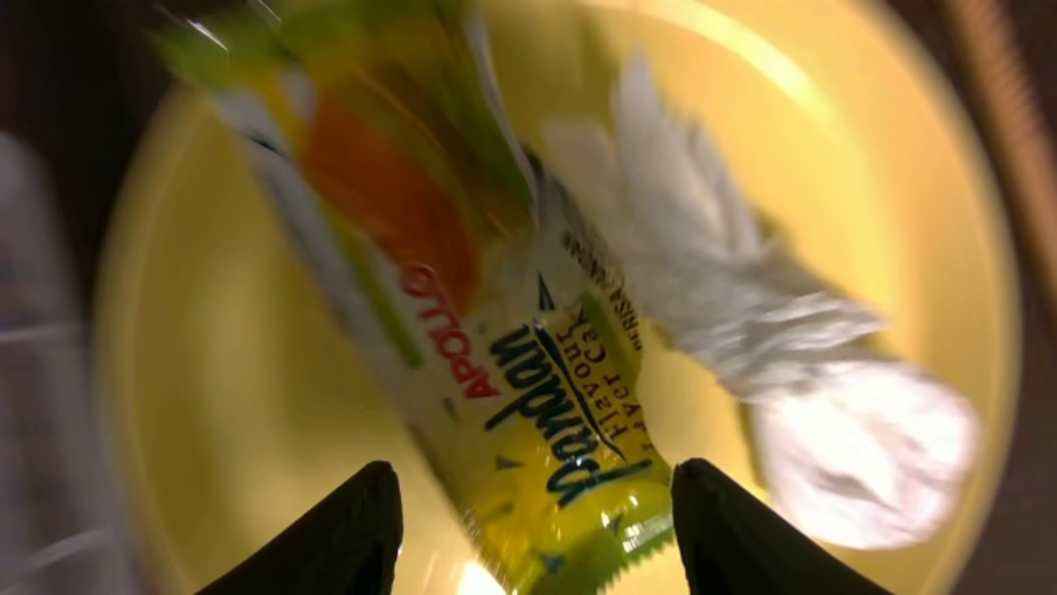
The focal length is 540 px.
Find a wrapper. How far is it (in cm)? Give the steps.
Location: (456, 258)
Edge pixels: (349, 332), (564, 196)
Size in the image = √((564 - 349)² + (332 - 196)²) = 254 px
Actual size ≈ 5.3 cm
Distance = focal length × actual size / size in the image = 540 × 5.3 / 254 = 11.3 cm
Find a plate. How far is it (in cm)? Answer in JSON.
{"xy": [251, 418], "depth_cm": 11.0}
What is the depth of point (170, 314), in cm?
10.0
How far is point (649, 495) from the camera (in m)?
0.12
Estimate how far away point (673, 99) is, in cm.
12.5
